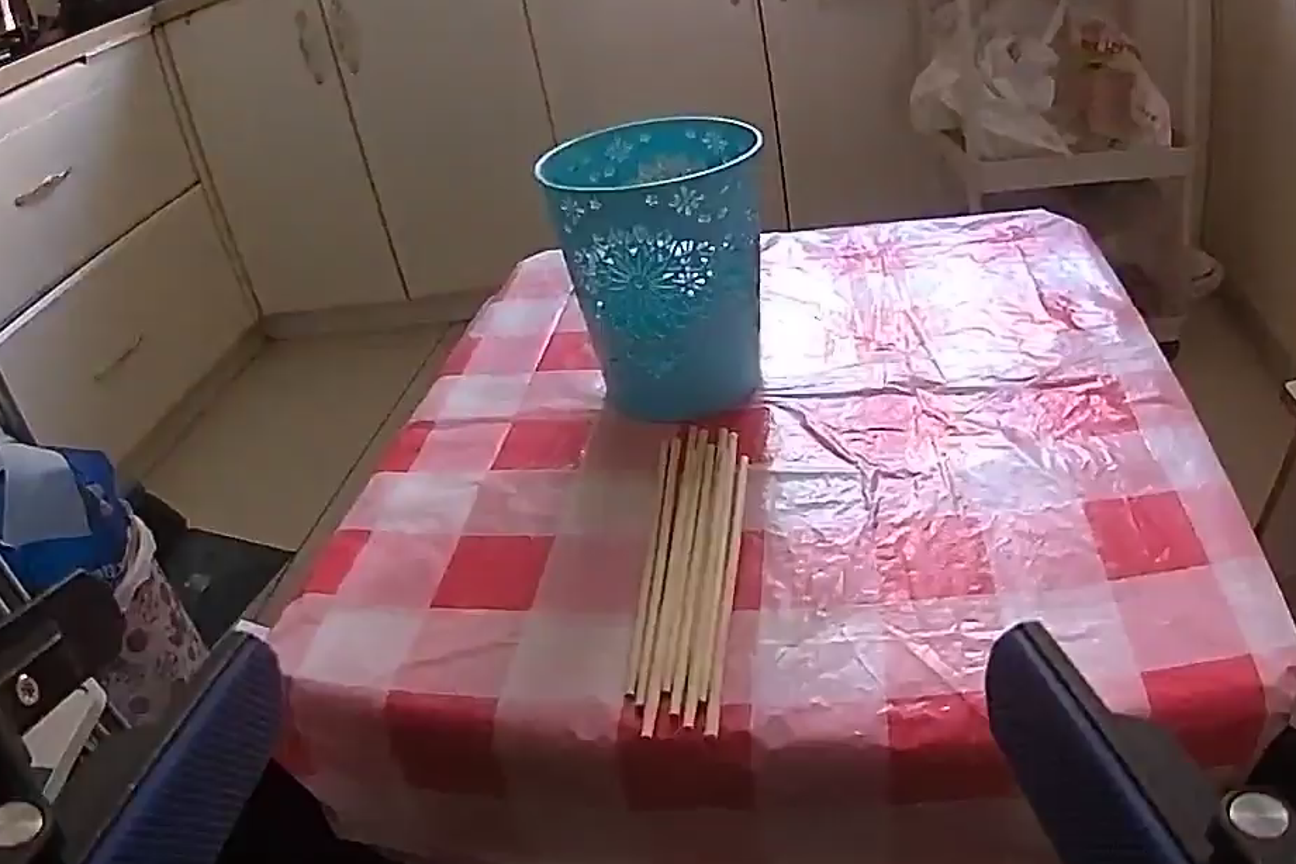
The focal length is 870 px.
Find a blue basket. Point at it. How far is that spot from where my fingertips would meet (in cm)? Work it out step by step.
Where the fingertips would meet: pixel (643, 636), depth ≈ 12.9 cm
Blue basket: pixel (656, 208), depth ≈ 44.7 cm
Ahead = object depth - fingertip depth = 44.7 - 12.9 = 31.8 cm
Right of the fingertips ≈ 0.9 cm
Down from the fingertips ≈ -13.6 cm
Straight-line distance = √(ahead² + right² + down²) = √(31.8² + 0.9² + (-13.6)²) = 34.6 cm
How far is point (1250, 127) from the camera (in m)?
1.007
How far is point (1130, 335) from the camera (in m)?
0.511
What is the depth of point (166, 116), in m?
1.446
